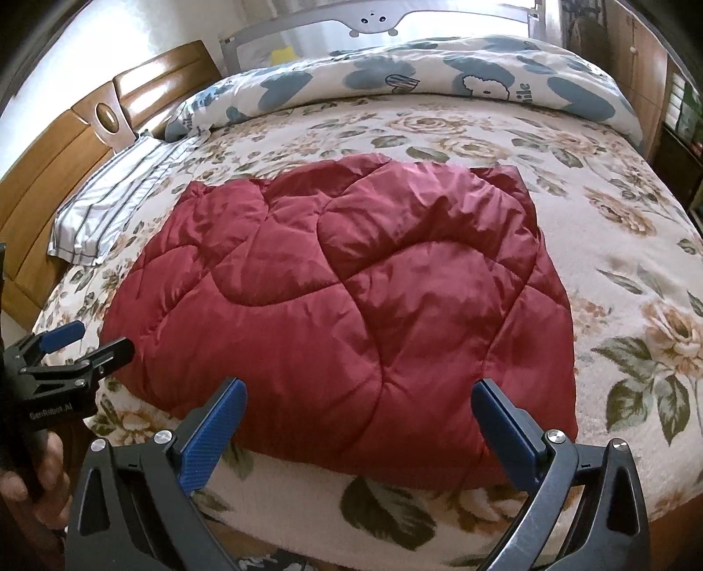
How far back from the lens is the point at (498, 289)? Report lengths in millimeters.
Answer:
173 mm.
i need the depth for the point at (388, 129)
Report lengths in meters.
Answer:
0.52 m.
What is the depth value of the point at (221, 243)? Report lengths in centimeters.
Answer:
23 cm.
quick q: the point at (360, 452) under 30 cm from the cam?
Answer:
Yes.
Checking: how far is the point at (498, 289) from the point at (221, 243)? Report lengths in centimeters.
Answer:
24 cm.
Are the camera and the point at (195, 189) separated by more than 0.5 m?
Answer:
No.
